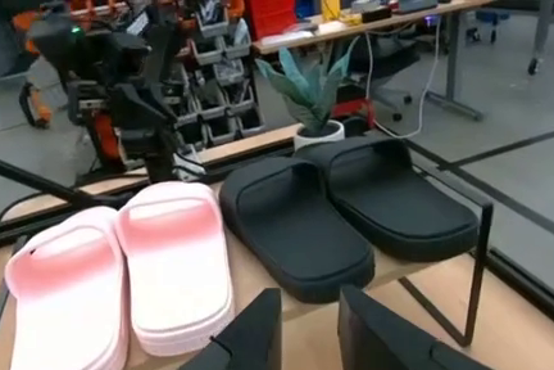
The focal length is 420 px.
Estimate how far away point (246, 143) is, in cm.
95.2
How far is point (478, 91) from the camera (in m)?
3.269
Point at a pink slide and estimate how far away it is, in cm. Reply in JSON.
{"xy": [169, 219], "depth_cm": 39.9}
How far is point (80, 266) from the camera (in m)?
0.363
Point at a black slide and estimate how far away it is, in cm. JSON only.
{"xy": [312, 251], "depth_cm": 34.2}
